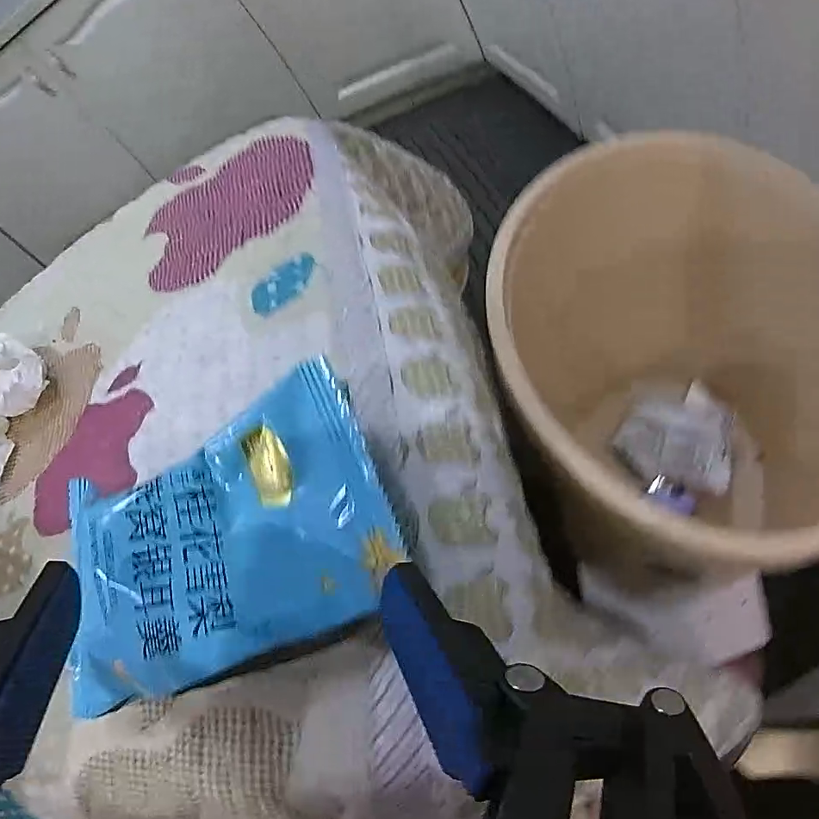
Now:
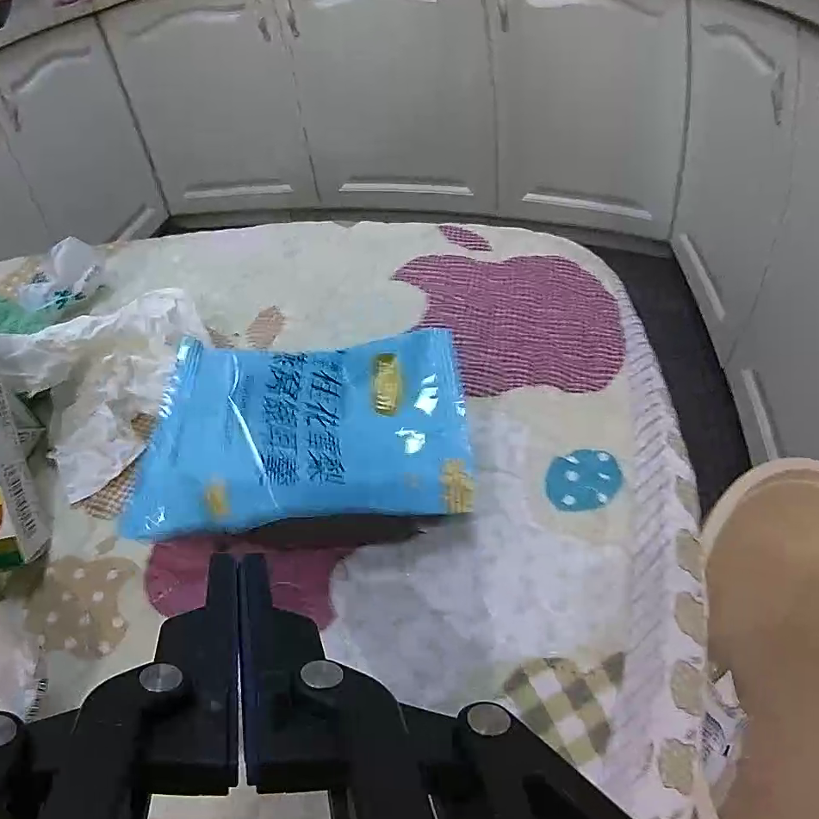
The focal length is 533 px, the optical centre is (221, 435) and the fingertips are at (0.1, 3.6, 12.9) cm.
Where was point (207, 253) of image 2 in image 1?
[30, 298]
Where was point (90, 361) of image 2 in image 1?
out of view
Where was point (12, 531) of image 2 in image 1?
out of view
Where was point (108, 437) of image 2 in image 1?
out of view
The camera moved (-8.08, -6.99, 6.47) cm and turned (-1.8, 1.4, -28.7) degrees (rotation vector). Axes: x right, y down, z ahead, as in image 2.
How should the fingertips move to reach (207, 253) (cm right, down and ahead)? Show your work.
In image 1: (30, 298)
Lens distortion: too large to triangulate
Estimated depth ~ 33.6 cm
Right of the camera ~ -1.0 cm
Down from the camera ~ -12.0 cm
Offset = (right, down, depth) - fingertips = (-1.0, -12.0, 33.6) - (0.1, 3.6, 12.9) = (-1.1, -15.6, 20.7) cm
Between the fingers? no
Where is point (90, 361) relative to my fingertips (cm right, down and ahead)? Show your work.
In image 1: out of view, so can't triangulate
Estimated depth ~ 23.8 cm
Right of the camera ~ -6.0 cm
Down from the camera ~ -3.4 cm
Offset = (right, down, depth) - fingertips = (-6.0, -3.4, 23.8) - (0.1, 3.6, 12.9) = (-6.1, -7.0, 10.9) cm
Between the fingers? no
